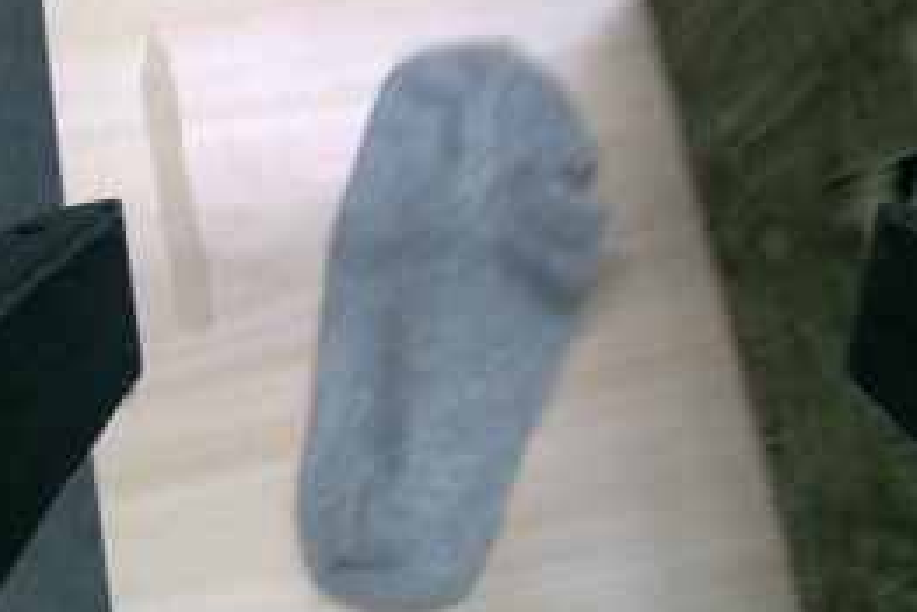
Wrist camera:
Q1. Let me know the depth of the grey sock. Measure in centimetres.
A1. The grey sock sits about 21.5 cm away.

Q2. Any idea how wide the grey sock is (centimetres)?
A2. It's about 6.7 cm across.

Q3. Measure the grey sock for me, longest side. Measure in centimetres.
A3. It's 15.7 cm long.

